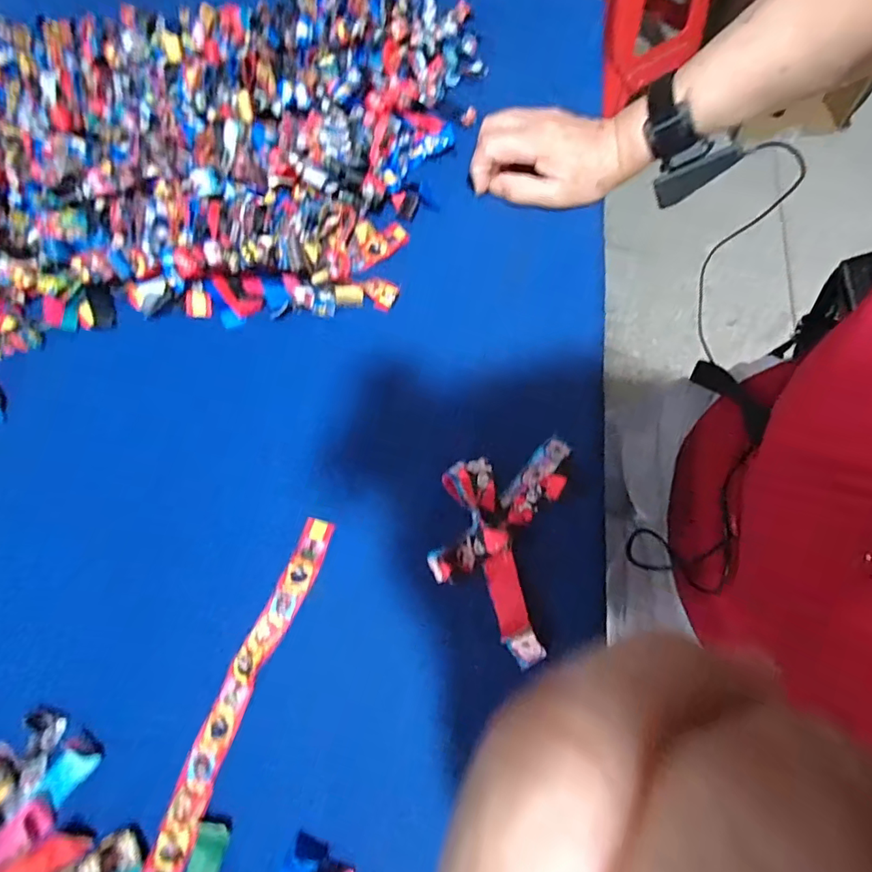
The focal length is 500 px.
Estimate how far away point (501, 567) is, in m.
0.326
